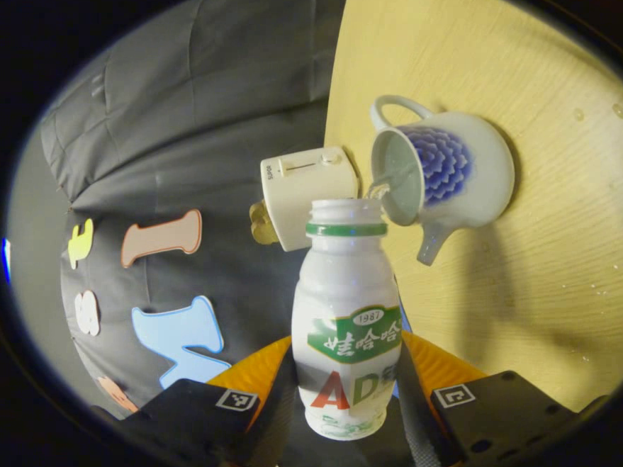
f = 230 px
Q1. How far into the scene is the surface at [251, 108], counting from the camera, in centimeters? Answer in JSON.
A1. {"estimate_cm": 53.6}

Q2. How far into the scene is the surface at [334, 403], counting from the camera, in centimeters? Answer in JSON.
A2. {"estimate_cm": 9.0}

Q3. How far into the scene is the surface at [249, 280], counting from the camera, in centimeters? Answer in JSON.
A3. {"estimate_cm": 52.1}

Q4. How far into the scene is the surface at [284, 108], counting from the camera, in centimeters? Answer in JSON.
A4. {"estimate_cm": 56.1}

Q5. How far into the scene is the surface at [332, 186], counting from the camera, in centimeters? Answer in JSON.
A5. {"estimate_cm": 36.2}

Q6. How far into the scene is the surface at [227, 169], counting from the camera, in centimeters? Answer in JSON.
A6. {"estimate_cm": 63.5}

